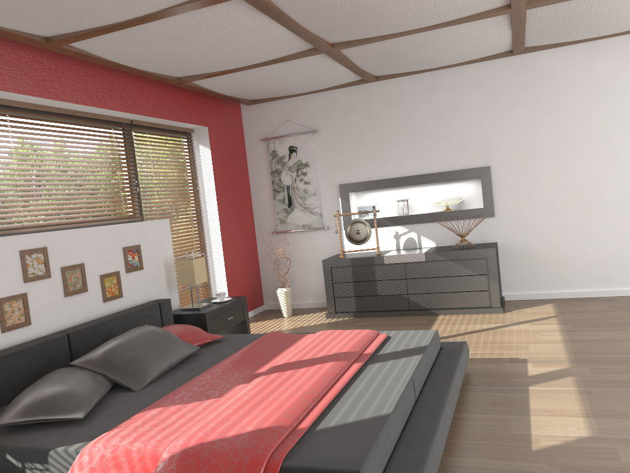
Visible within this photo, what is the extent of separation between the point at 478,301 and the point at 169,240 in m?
2.87

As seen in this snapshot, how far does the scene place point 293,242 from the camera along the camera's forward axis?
20.7 ft

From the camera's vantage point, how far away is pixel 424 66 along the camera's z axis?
16.7ft

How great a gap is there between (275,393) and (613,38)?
4618mm

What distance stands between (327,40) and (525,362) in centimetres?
267

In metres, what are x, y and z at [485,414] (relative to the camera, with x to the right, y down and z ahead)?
(0.89, 0.93, 2.86)

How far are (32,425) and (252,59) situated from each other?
9.57ft

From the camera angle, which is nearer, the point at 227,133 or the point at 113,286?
the point at 113,286

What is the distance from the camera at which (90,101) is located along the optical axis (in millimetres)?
4103

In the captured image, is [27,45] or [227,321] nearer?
[27,45]

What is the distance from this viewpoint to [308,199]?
243 inches

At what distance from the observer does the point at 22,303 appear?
3293mm

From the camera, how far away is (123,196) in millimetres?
4608

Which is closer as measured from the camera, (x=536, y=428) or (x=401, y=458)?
(x=401, y=458)

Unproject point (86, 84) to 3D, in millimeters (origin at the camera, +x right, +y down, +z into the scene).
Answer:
(-1710, -1139, 4082)

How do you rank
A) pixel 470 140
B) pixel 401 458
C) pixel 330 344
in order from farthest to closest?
pixel 470 140
pixel 330 344
pixel 401 458

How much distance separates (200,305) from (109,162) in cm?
140

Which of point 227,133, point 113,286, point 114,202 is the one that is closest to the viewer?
point 113,286

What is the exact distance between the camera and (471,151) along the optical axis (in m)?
5.53

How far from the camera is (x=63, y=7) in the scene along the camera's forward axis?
2.79 meters

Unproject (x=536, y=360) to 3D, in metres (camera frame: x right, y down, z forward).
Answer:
(1.47, 0.82, 3.61)

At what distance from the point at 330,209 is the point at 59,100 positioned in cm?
308

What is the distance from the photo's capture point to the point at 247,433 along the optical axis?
205cm
